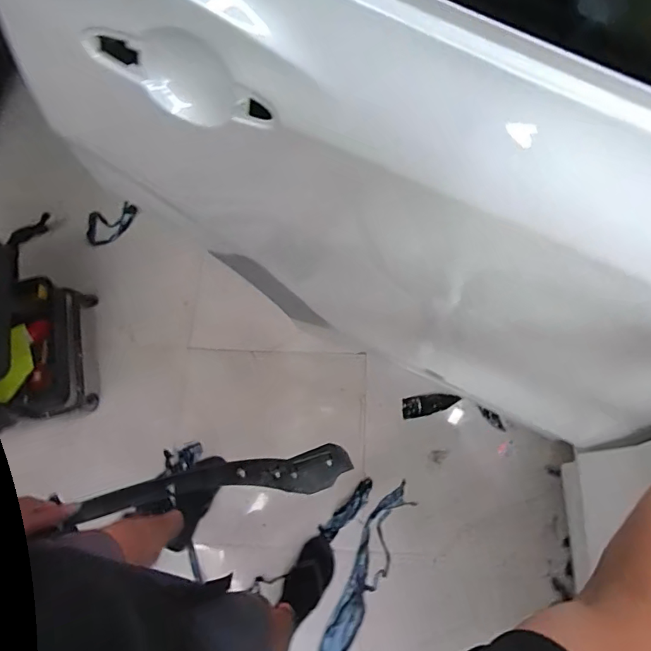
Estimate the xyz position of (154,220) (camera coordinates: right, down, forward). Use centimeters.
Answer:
(-64.3, -39.6, 180.8)

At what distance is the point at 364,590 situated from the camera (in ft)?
4.416

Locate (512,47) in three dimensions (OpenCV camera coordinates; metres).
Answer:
(0.165, -0.247, 0.425)

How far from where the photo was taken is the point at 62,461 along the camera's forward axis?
62.43 inches

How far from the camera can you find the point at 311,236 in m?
0.832

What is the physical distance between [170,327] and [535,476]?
4.324 feet

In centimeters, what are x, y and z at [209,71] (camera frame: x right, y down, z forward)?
(-12.8, -28.0, 53.0)

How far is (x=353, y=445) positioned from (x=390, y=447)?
117 millimetres

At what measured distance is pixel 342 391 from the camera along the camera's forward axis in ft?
5.254

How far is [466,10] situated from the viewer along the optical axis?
41.7 centimetres

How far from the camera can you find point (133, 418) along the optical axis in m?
1.665

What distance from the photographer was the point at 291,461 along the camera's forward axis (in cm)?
102.7

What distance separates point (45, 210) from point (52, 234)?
8.8 centimetres

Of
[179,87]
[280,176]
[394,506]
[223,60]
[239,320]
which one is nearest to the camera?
[223,60]

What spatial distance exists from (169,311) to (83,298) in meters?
0.285

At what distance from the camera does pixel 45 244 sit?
6.050ft

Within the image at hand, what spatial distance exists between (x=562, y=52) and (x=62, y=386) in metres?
1.550

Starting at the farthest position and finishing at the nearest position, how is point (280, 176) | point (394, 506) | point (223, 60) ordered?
1. point (394, 506)
2. point (280, 176)
3. point (223, 60)

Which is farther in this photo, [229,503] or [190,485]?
[229,503]

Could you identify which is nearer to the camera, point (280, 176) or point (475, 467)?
point (280, 176)

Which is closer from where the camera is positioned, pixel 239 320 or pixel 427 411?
pixel 427 411

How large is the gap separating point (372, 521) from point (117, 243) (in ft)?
4.445

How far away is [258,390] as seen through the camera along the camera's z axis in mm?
1671
